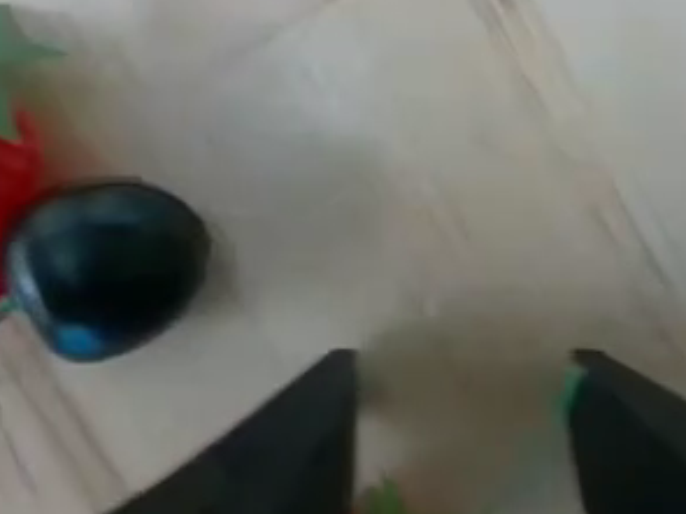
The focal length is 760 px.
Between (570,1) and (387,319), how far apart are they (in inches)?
2.16

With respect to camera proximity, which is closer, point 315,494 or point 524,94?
point 315,494

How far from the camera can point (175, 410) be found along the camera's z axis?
0.116 metres

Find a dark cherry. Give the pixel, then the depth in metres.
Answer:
(112, 268), 0.094 metres

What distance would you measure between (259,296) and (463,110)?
0.136 ft

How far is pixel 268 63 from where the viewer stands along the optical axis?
11.5 centimetres

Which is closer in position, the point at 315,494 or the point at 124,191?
the point at 315,494

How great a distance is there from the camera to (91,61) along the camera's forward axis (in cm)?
11.8

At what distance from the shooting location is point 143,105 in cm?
11.7

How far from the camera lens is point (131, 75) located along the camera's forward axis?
117 millimetres

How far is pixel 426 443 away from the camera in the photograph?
0.112 meters

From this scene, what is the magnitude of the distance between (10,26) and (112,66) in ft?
0.053

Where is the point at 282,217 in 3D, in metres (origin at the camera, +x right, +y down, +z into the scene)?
(-0.009, -0.006, 0.114)

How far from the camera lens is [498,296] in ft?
0.363

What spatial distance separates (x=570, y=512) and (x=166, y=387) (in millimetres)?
64

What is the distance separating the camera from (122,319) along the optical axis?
9.6 cm

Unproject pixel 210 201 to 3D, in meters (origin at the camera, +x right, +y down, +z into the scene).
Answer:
(-0.020, -0.008, 0.116)
